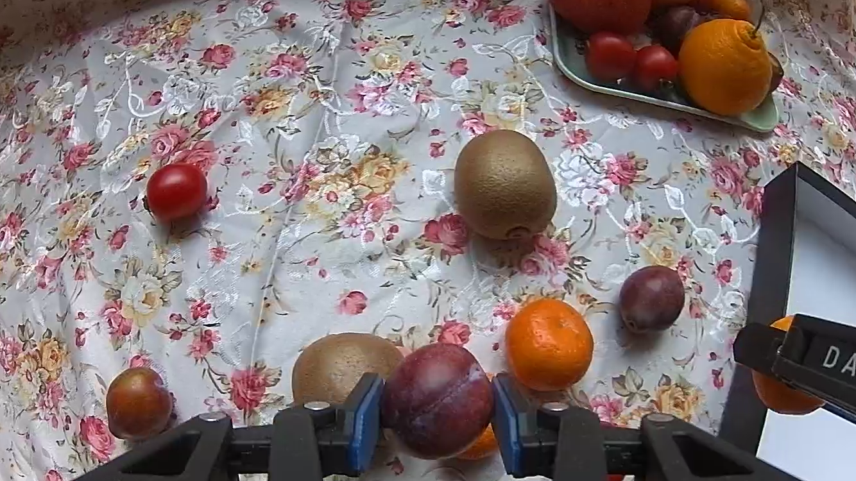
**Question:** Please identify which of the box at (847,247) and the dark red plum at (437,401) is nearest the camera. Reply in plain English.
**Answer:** The box at (847,247) and the dark red plum at (437,401) differ in depth, and the closer of them is the dark red plum.

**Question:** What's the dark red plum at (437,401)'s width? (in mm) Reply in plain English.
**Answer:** The dark red plum at (437,401) measures 32mm across.

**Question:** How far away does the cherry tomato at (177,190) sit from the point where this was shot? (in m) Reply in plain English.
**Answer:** The range from the camera to the cherry tomato at (177,190) is 0.228m.

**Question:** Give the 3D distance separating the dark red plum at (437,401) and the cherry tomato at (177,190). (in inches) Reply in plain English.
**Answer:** distance from the dark red plum at (437,401) to the cherry tomato at (177,190) is roughly 7.5in

